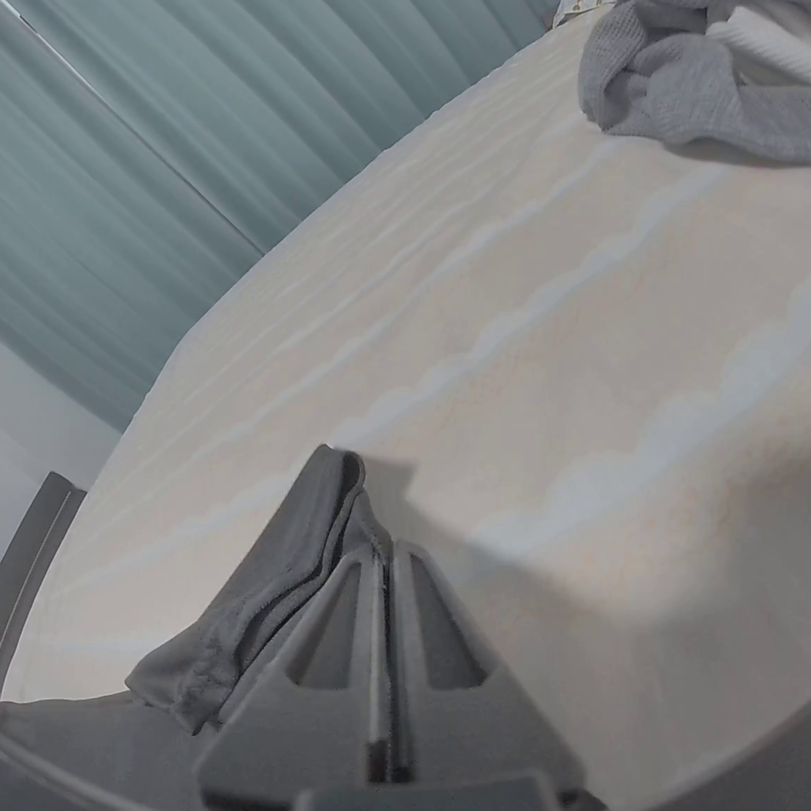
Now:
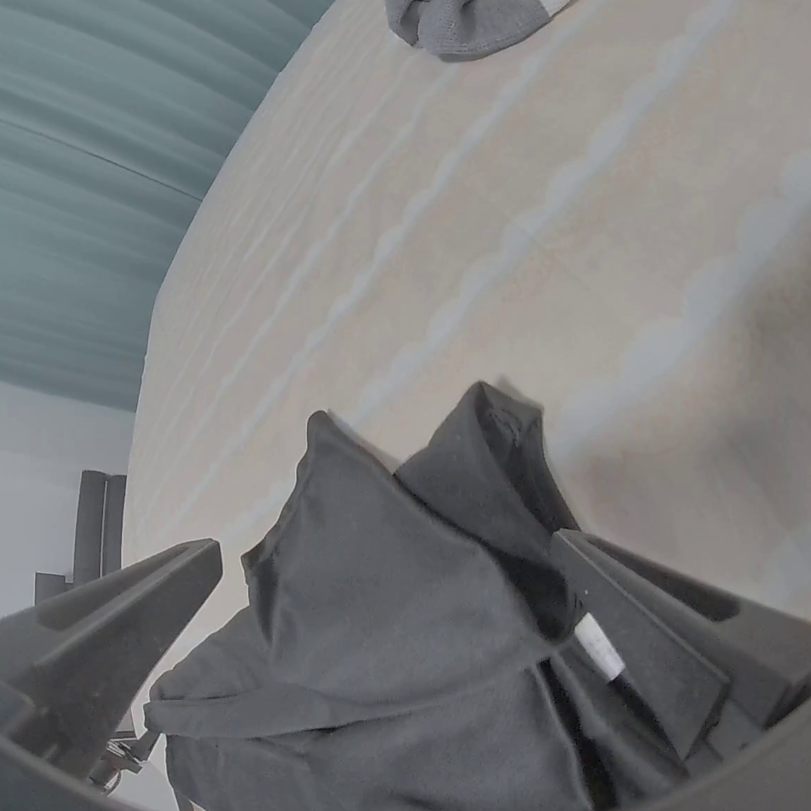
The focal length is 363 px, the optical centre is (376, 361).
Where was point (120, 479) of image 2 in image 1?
[80, 494]
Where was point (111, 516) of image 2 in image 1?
[58, 528]
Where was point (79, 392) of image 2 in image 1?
[78, 391]
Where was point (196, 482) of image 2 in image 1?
[108, 628]
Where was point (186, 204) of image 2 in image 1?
[248, 253]
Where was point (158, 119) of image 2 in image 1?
[250, 160]
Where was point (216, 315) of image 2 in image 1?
[217, 406]
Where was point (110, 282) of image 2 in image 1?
[147, 301]
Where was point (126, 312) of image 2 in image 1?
[152, 336]
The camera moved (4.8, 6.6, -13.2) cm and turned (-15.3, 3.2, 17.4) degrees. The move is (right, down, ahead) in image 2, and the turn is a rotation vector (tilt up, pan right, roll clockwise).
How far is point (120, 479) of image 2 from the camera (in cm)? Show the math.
Match in image 1: (80, 494)
Lens distortion: too large to triangulate
Depth by eye: about 191.0 cm
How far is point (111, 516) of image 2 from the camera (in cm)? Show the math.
Match in image 1: (58, 528)
Lens distortion: too large to triangulate
Depth by eye: about 176.7 cm
